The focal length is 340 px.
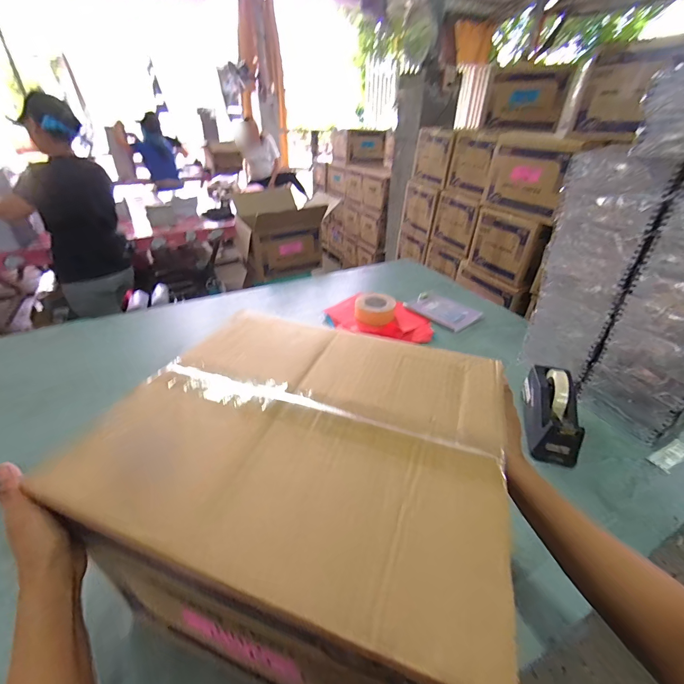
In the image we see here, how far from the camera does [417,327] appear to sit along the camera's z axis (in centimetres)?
107.4

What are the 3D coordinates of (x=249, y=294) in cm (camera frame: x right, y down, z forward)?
(-38.0, -19.7, 138.9)

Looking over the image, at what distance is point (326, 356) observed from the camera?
0.45 m

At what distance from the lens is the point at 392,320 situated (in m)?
1.10

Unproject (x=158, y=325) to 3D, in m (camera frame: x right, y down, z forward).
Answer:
(-0.638, -0.058, 1.171)

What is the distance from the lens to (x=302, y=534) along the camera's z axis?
264mm

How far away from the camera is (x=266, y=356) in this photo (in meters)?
0.45

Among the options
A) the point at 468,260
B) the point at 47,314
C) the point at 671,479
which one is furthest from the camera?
the point at 47,314

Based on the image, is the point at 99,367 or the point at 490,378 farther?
the point at 99,367

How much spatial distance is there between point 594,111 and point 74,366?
216.3 cm

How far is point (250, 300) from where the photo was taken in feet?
4.53

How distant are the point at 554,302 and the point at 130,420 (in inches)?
33.82

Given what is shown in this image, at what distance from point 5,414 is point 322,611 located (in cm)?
98.7

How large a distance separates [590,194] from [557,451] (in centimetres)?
48.9

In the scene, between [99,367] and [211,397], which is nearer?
[211,397]

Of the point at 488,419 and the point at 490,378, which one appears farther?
the point at 490,378

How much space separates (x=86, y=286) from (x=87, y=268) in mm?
94

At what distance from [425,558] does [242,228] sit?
7.483 feet

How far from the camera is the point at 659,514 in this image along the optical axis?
59.0 cm

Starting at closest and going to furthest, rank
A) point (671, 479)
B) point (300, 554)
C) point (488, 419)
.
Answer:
1. point (300, 554)
2. point (488, 419)
3. point (671, 479)

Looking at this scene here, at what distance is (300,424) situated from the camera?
346 millimetres

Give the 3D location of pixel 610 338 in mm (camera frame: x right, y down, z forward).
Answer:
(563, -7, 709)

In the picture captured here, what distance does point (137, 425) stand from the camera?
352 millimetres
